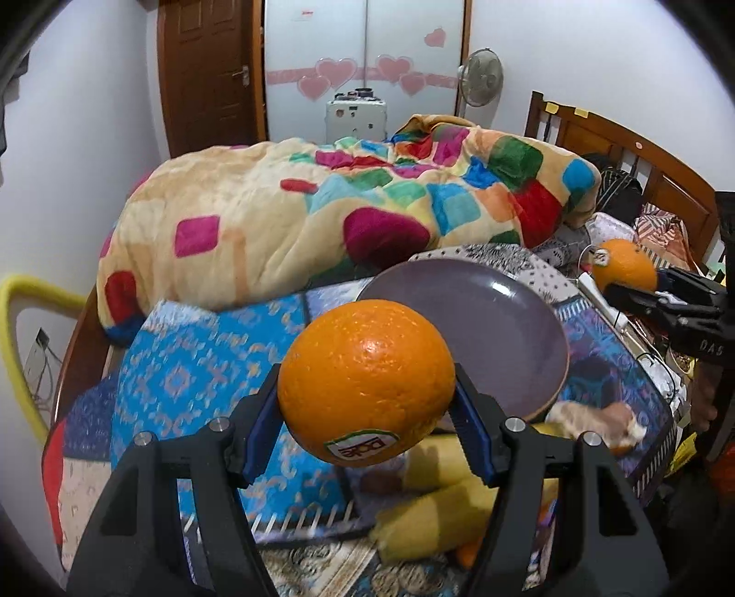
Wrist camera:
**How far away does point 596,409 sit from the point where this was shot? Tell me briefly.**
Looking through the camera, point 596,409 is about 163mm away.

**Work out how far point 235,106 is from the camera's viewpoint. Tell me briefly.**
By my estimate, point 235,106 is 1789mm from the camera.

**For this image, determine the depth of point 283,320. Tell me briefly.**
Point 283,320 lies at roughly 260mm from the camera.

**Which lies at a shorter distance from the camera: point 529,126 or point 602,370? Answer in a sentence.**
Looking at point 529,126 and point 602,370, what sits nearer the lens is point 602,370.

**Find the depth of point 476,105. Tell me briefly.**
The photo places point 476,105 at a depth of 1434mm.

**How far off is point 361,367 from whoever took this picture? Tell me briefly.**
The photo places point 361,367 at a depth of 77mm.

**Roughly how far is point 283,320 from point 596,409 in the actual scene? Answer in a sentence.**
In the real scene, point 283,320 and point 596,409 are separated by 296mm, point to point.

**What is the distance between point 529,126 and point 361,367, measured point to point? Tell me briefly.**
Straight-line distance, point 529,126 to point 361,367: 1842mm.

